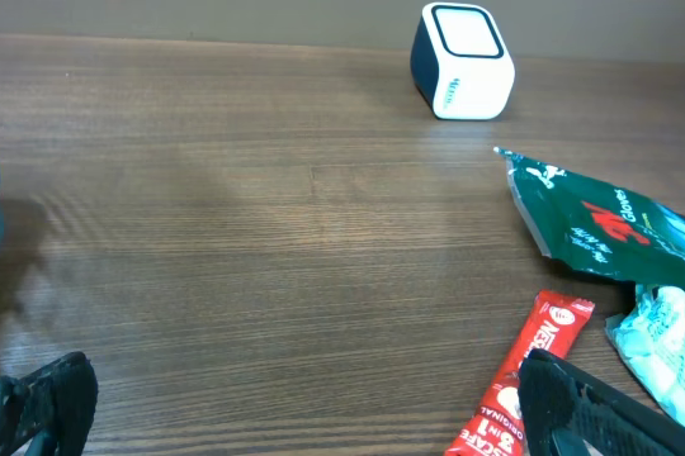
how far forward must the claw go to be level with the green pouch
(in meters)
0.196 m
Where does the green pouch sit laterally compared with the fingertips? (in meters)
0.210 m to the right
